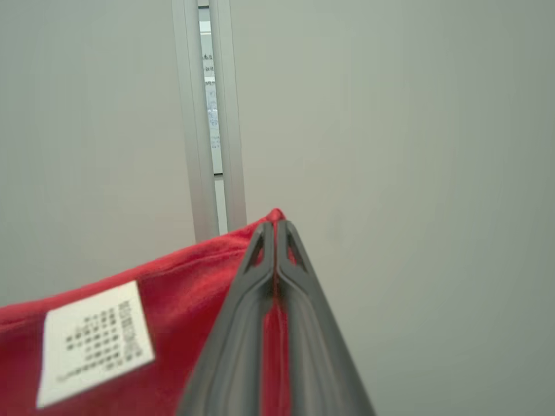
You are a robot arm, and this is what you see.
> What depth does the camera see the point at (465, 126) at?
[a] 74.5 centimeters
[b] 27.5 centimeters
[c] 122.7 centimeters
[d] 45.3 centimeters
d
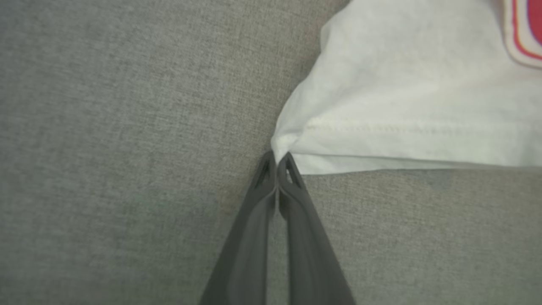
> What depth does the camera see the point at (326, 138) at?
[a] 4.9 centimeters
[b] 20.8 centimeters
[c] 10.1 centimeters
c
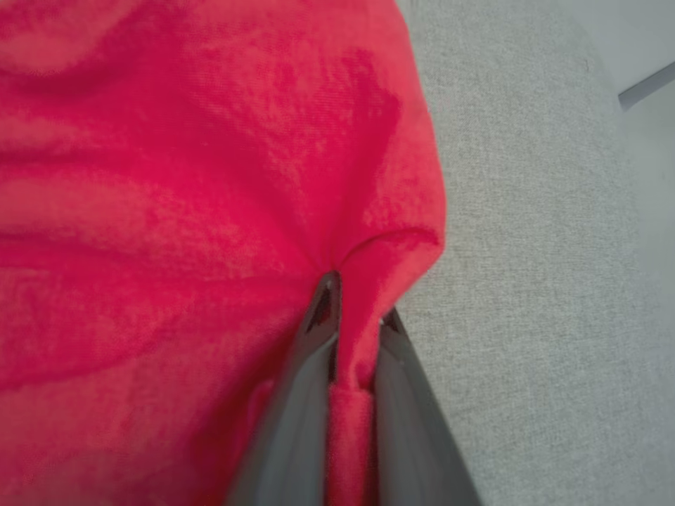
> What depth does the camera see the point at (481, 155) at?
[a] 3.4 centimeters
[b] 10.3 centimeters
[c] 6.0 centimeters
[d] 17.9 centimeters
d
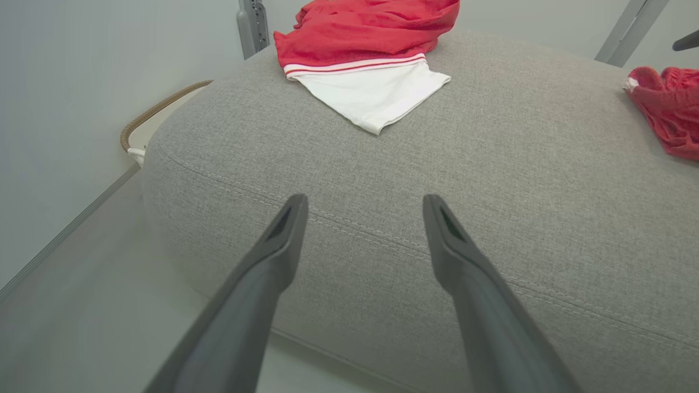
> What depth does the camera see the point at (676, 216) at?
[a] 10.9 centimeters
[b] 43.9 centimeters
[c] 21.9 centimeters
c
